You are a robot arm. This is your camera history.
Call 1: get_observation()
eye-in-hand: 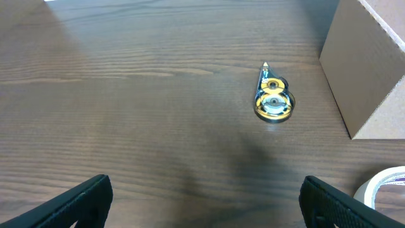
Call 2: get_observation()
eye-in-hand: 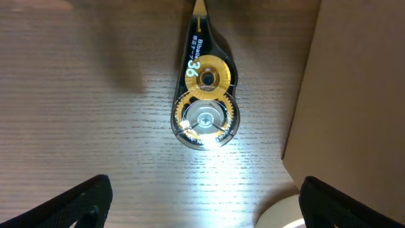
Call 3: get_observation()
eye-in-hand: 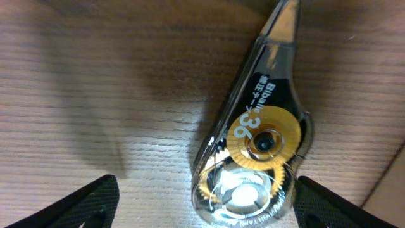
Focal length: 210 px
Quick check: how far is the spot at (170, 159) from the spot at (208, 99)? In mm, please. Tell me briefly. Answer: About 35 millimeters, straight-line.
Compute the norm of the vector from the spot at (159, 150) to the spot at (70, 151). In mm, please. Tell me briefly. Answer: Roughly 41 millimeters.
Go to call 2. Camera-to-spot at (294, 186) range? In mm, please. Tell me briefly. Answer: Close to 186 millimeters.
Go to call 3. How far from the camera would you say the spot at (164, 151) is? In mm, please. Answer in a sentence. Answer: It's about 96 millimeters away.
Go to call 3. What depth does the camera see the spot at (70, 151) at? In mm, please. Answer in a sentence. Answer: Its depth is about 95 millimeters.
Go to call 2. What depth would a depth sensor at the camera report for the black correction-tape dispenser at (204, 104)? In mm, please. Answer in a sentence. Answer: The depth is 135 millimeters.
